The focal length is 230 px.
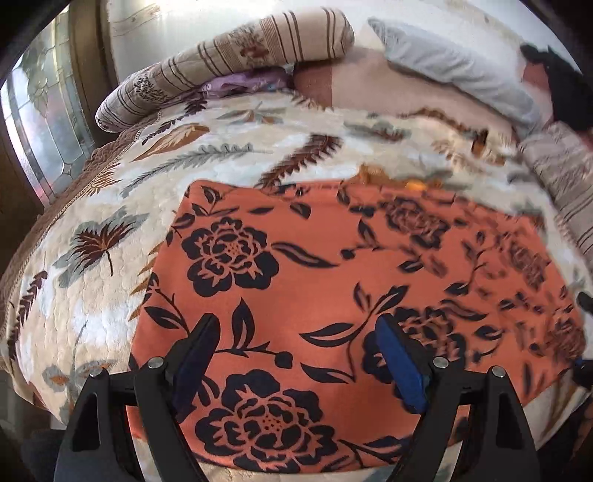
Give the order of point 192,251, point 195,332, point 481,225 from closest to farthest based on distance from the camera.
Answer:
point 195,332 → point 192,251 → point 481,225

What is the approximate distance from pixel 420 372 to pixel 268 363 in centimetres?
8.7

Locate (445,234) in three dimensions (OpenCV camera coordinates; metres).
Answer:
(0.148, -0.021, 0.190)

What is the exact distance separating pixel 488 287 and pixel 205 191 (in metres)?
0.285

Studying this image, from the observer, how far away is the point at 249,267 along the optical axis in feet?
0.526

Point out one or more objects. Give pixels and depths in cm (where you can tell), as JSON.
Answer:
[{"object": "striped beige bolster", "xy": [230, 71], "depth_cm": 39.1}, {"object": "smooth grey pillow", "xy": [456, 71]}, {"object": "bed", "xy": [93, 297]}]

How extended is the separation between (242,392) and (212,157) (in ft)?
1.063

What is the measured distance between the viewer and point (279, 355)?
0.413ft

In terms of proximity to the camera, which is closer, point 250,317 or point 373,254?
point 250,317

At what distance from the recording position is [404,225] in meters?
0.195

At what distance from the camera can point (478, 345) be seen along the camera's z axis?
4.50 inches

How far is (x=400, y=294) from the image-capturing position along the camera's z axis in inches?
5.85

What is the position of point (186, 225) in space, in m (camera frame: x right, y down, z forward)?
(-0.095, -0.025, 0.181)

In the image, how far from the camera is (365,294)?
150 millimetres

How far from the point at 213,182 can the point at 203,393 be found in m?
0.193

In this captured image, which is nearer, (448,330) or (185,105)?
(448,330)

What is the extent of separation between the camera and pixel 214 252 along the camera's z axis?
0.167 metres

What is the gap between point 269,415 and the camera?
103 mm
